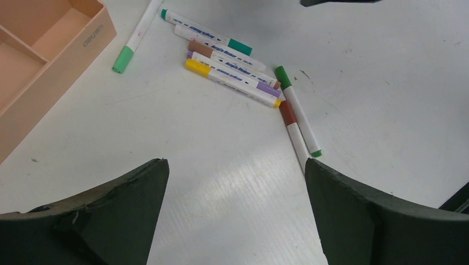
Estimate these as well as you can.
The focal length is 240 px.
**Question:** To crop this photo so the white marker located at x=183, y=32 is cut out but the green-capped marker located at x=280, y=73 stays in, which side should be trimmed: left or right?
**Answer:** left

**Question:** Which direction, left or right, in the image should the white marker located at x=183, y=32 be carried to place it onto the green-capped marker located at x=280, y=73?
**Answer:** right

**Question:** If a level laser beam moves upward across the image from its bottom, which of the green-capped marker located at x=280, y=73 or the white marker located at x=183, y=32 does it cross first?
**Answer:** the green-capped marker

